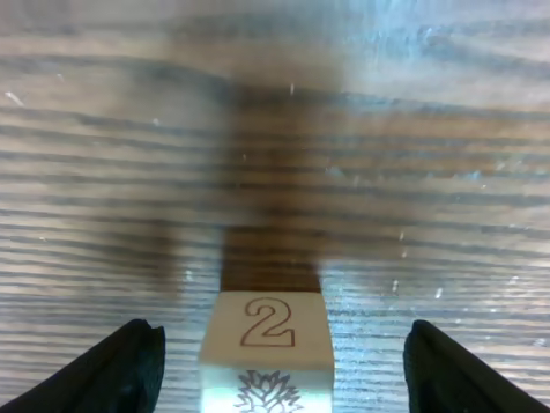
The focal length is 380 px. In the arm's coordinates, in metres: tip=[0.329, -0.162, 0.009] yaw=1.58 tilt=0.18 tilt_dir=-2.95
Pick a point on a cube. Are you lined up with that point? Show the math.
Cube: at (267, 348)
Spot straight below the gripper: (266, 342)
Offset right in the image ≈ 0.000 m
Offset up in the image ≈ 0.005 m
Image right, in the arm's axes = (cos(yaw), sin(yaw)) = (cos(1.58), sin(1.58)) = (-0.009, 1.000)
Image up, in the arm's axes = (-sin(yaw), cos(yaw)) = (-1.000, -0.009)
Move = offset right × image right + offset up × image up = 0.000 × (-0.009, 1.000) + 0.005 × (-1.000, -0.009) = (-0.005, 0.000) m
Target = tip + move = (0.329, -0.162) + (-0.005, 0.000) = (0.324, -0.162) m
Distance to move = √((-0.005)² + 0.000²) = 0.005 m
Lined up (within 0.02 m)? 0.005 < 0.02, so yes
